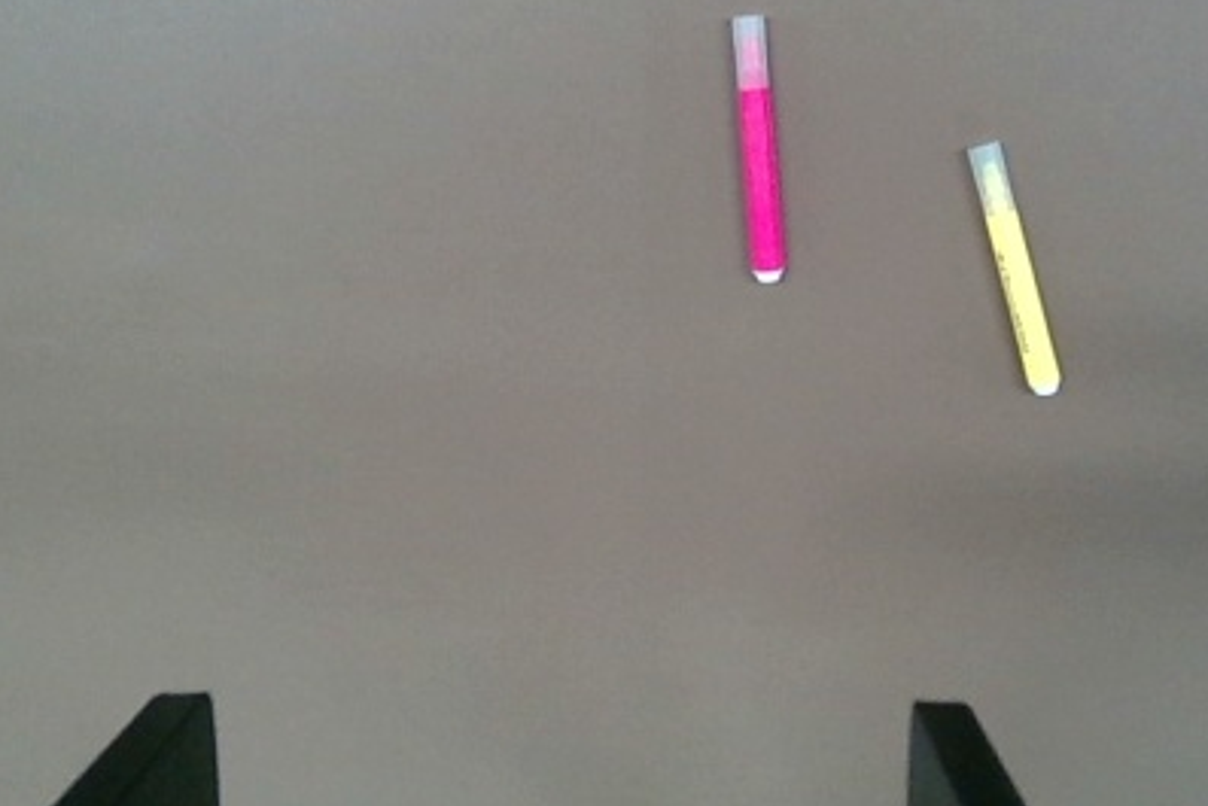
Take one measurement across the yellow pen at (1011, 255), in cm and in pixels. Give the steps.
Actual size ≈ 13.2 cm
Edge pixels: (982, 144), (1048, 394)
Size in pixels = sqrt((1048 - 982)^2 + (394 - 144)^2) = 259 px
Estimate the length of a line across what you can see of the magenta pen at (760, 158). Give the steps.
Actual size ≈ 13.2 cm
Edge pixels: (750, 15), (769, 282)
Size in pixels = sqrt((769 - 750)^2 + (282 - 15)^2) = 268 px
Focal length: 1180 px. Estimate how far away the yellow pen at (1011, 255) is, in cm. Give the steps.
Depth = focal length * actual size / size in pixels = 1180 * 13.2 / 259 = 60.1 cm
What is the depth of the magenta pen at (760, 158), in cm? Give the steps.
Depth = focal length * actual size / size in pixels = 1180 * 13.2 / 268 = 58.1 cm
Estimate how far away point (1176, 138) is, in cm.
57.1
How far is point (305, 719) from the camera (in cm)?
68.6
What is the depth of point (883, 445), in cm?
61.9
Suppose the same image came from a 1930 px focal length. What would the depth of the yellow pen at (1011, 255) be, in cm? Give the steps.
Depth = focal length * actual size / size in pixels = 1930 * 13.2 / 259 = 98.4 cm
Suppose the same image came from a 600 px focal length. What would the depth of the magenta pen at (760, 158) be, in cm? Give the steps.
Depth = focal length * actual size / size in pixels = 600 * 13.2 / 268 = 29.6 cm
